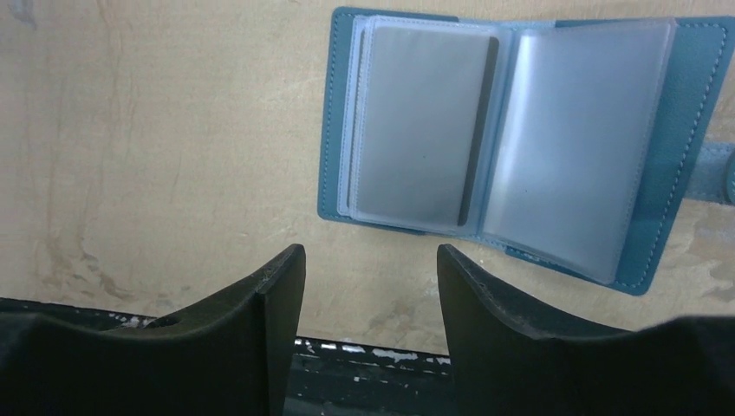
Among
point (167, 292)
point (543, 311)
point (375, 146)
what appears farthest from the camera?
point (167, 292)

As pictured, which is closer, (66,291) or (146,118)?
(146,118)

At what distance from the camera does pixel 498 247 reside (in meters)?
0.19

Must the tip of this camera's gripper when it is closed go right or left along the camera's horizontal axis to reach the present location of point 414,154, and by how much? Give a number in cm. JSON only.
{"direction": "right", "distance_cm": 2.2}

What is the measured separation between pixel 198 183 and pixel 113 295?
0.346 feet

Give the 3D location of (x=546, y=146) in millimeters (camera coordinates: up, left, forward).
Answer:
(30, -76, 167)

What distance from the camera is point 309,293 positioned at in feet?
0.72

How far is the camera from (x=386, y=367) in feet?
0.73

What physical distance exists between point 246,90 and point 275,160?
38 millimetres

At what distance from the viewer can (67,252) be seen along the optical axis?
0.785 feet

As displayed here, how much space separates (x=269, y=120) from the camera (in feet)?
0.64

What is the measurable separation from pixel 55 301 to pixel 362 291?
0.21m

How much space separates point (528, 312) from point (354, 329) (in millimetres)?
154

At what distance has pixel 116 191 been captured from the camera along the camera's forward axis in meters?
0.22

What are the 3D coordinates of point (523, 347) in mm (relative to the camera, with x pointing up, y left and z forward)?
(-23, -25, 64)

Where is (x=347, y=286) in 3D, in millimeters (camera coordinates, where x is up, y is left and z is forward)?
(-41, 15, 215)

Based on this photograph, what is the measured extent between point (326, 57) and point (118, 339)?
167 mm

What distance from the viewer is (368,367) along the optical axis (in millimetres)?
224

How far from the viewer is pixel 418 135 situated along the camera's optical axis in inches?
7.30

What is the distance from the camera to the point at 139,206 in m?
0.22

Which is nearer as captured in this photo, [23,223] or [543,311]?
[543,311]

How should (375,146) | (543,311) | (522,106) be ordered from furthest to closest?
(375,146) → (522,106) → (543,311)

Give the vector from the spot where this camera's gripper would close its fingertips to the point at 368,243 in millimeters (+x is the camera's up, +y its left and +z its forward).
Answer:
(-1, 2, 56)

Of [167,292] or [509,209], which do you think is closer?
[509,209]

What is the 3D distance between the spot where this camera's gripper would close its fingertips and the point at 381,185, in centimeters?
5.5

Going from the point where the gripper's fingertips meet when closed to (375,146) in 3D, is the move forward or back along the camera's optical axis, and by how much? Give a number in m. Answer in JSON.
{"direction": "forward", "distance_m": 0.041}

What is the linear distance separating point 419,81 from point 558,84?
61 mm
